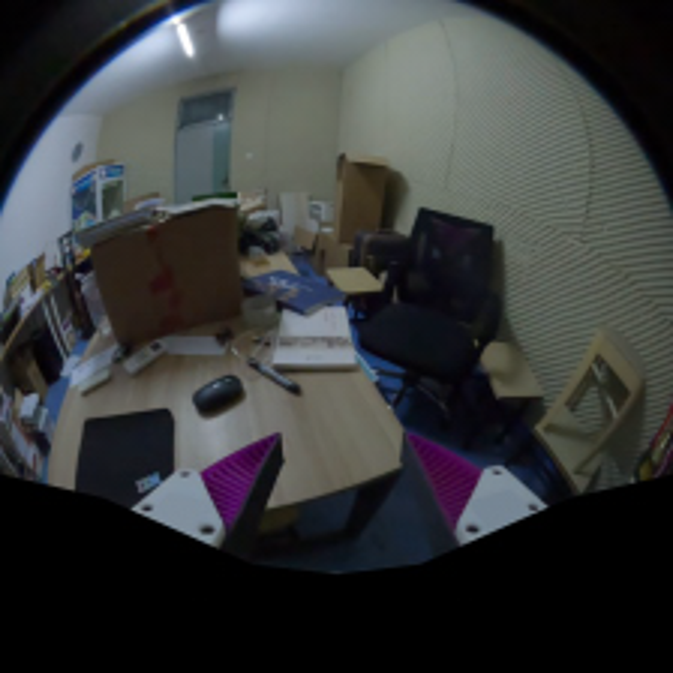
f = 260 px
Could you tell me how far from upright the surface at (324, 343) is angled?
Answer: Roughly 89°
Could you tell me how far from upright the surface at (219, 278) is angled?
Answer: Roughly 1°
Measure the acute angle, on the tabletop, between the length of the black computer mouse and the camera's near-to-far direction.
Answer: Roughly 51°
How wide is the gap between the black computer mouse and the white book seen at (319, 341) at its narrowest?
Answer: Roughly 0.088m
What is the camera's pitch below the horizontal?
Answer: Roughly 36°
